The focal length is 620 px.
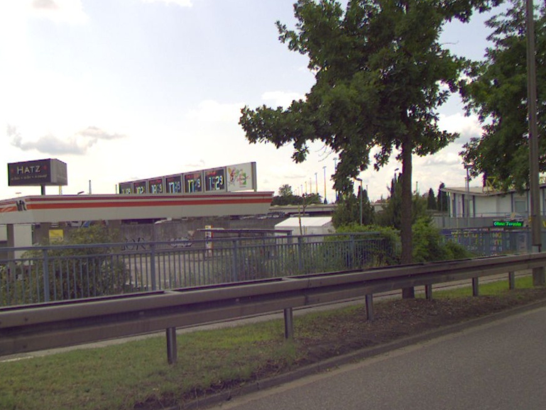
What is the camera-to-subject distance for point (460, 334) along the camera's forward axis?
875cm

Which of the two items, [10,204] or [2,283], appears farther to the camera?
[10,204]

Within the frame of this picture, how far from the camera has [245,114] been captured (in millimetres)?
9288

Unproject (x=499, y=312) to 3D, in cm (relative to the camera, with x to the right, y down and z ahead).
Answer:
(344, 163, 1054)

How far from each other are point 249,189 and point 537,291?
11929 mm

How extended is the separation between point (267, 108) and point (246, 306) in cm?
378

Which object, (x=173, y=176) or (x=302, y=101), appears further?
(x=173, y=176)

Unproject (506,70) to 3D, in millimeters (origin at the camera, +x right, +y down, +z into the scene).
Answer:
(7245, -4117, 21860)

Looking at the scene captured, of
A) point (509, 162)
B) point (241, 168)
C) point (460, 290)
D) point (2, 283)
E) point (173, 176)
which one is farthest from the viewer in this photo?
point (173, 176)

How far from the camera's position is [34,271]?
33.7 ft

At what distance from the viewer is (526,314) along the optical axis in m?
10.9

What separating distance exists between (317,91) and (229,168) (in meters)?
14.9

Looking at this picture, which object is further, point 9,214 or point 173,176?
point 173,176

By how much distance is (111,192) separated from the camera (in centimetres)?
1970

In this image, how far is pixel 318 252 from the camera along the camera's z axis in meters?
14.8

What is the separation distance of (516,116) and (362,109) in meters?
13.2

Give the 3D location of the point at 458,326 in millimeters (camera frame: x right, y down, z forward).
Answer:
(2472, 1612, 9181)

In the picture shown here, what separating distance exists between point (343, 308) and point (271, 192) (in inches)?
535

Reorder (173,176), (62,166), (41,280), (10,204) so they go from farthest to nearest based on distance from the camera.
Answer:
(62,166)
(173,176)
(10,204)
(41,280)

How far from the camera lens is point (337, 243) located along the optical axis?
15.4 m

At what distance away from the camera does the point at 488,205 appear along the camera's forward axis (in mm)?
61383

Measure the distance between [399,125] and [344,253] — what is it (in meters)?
6.18

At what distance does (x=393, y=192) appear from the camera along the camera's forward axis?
5771 centimetres
